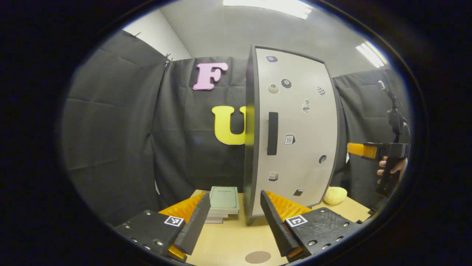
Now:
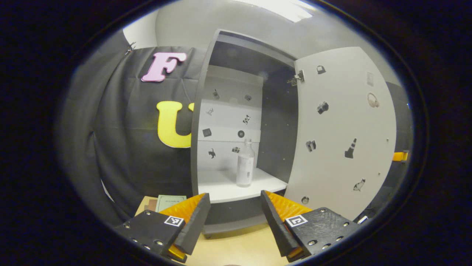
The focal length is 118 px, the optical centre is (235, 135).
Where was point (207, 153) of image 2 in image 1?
hidden
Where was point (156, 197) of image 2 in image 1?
[208, 189]
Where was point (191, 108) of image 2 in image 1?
[243, 110]
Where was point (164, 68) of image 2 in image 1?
[211, 77]
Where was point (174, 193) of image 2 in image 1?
[227, 184]
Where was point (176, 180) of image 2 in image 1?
[229, 173]
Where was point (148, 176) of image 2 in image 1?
[203, 170]
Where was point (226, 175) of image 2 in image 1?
hidden
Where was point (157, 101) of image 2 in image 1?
[212, 106]
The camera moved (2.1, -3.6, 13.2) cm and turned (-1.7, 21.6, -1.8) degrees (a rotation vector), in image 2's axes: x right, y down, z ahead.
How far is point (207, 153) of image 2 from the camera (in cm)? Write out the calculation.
In image 1: hidden, so can't triangulate
Depth by eye: about 57.1 cm
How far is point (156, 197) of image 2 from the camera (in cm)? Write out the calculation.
In image 1: (208, 189)
Lens distortion: too large to triangulate
Depth by eye: about 58.8 cm
